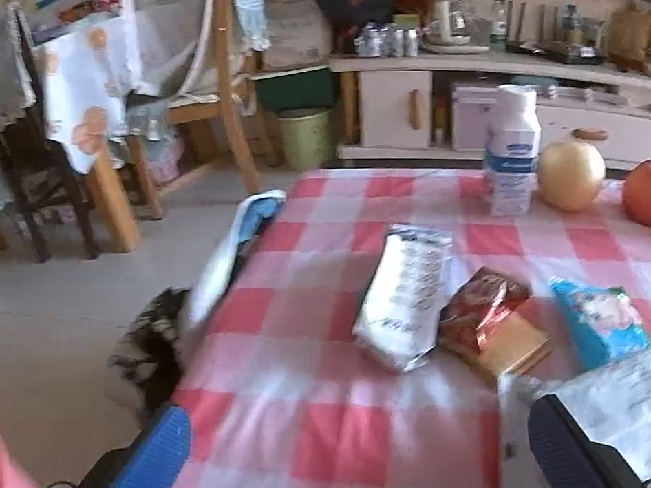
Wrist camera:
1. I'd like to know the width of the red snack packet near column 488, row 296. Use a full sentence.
In reality, the red snack packet near column 488, row 296 is 3.9 cm wide.
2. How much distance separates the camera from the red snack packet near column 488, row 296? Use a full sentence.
The camera sees the red snack packet near column 488, row 296 at a depth of 28.7 cm.
